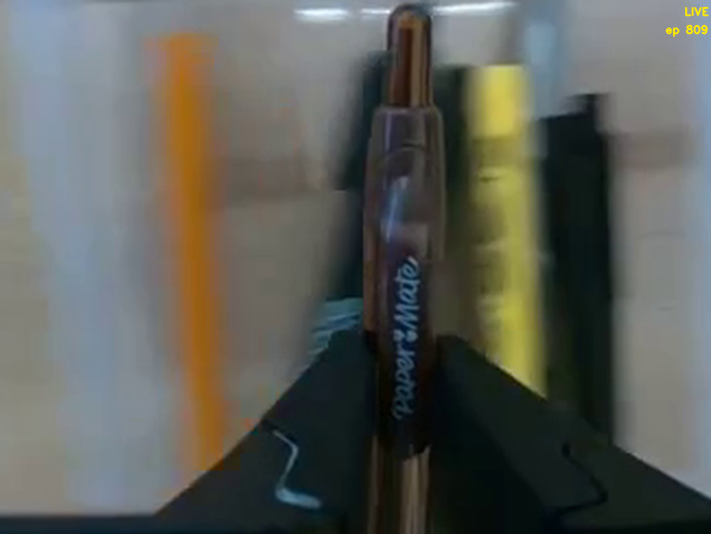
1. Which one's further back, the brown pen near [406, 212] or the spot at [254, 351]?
the spot at [254, 351]
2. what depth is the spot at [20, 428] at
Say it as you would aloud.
six inches
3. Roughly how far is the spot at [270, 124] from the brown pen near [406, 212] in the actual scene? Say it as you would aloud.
three inches
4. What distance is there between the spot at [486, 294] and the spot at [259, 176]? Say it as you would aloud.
two inches
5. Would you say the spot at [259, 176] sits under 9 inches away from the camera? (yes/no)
yes
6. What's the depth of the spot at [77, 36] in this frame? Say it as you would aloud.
six inches
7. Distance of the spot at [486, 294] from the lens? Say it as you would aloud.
six inches
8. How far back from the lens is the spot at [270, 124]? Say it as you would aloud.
six inches
